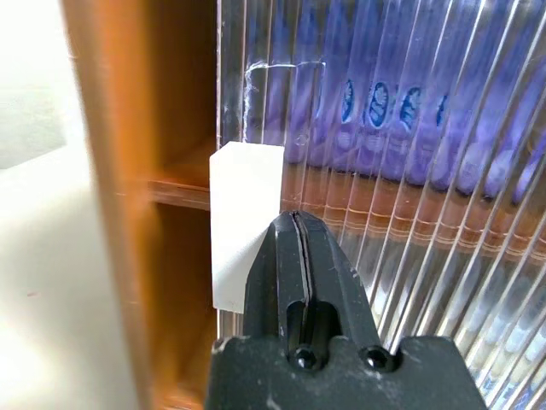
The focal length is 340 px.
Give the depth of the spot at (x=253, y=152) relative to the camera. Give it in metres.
Somewhere near 0.103 metres.
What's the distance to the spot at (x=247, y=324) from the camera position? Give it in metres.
0.068 metres from the camera.
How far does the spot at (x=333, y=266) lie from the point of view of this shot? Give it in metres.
The spot at (x=333, y=266) sits about 0.078 metres away.
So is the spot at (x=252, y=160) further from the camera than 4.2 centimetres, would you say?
Yep
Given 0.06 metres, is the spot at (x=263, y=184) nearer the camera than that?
Nope
